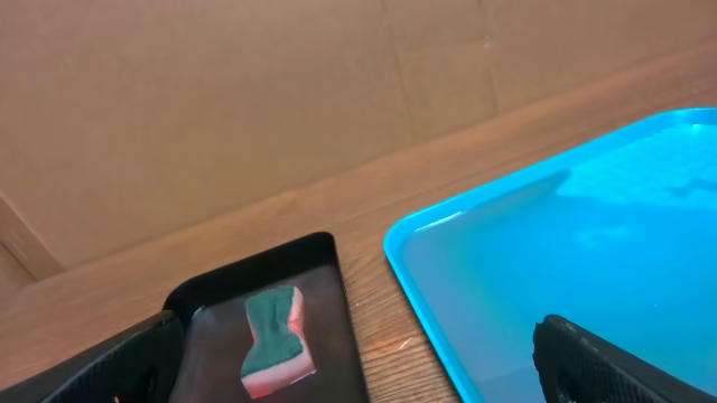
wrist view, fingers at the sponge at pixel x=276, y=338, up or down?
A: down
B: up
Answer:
A
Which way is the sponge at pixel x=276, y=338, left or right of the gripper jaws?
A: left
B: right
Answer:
A
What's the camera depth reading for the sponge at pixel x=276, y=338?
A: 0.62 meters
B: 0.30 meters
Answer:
B
